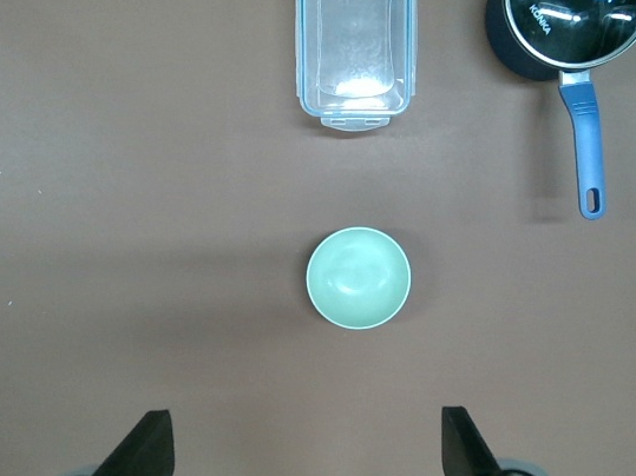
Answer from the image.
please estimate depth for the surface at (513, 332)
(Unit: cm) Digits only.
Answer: 63.9
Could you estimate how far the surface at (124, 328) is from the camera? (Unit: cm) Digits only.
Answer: 66.3
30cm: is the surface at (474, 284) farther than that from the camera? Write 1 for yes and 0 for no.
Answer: 1
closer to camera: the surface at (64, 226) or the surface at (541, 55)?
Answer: surface at (541, 55)
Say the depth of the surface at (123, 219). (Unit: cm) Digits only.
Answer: 64.4
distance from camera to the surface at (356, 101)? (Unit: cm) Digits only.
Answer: 58.0
